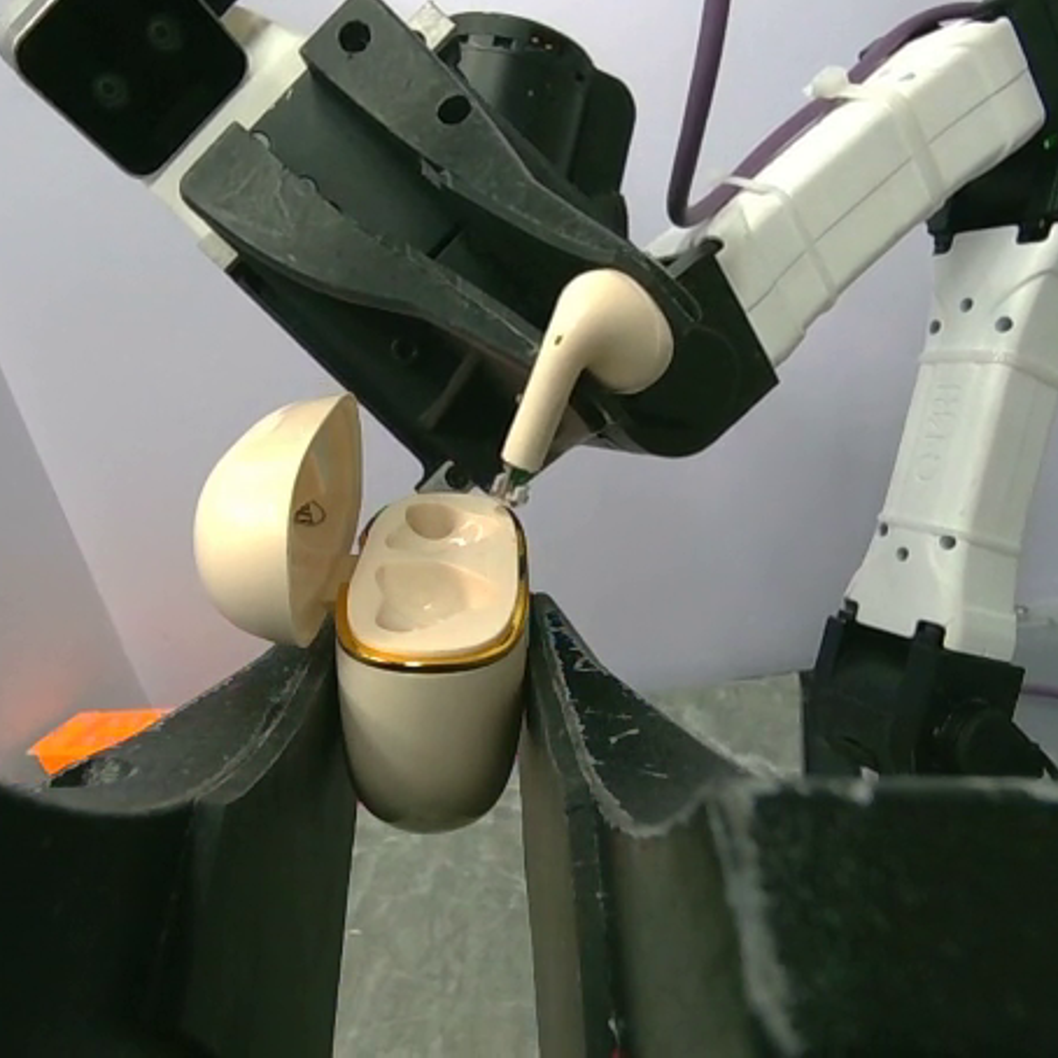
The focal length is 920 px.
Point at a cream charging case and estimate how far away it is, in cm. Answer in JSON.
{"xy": [427, 602], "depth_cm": 11.1}
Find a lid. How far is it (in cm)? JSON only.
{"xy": [283, 499], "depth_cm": 9.7}
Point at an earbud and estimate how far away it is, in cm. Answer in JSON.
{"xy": [609, 334], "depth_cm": 12.7}
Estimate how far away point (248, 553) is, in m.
0.097
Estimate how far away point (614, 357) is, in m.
0.130
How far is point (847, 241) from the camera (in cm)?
34.8
